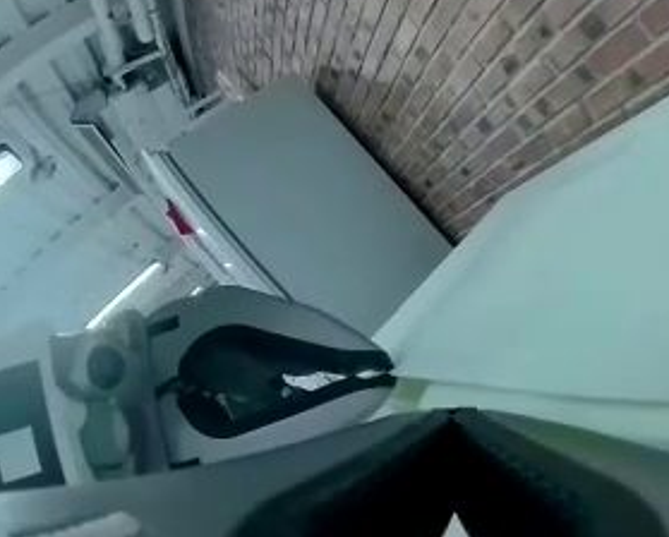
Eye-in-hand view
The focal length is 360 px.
(1) which is deeper the point at [169, 389] or the point at [428, 61]
Answer in JSON.
Solution: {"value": "point at [428, 61]"}
(2) how far away is the point at [466, 1] from the camera in this shot
(Unit: cm) Answer in JSON.
Solution: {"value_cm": 56.2}
(3) How far does the camera sit from the point at [200, 274] in cm? Answer in JSON.
Solution: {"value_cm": 469.7}
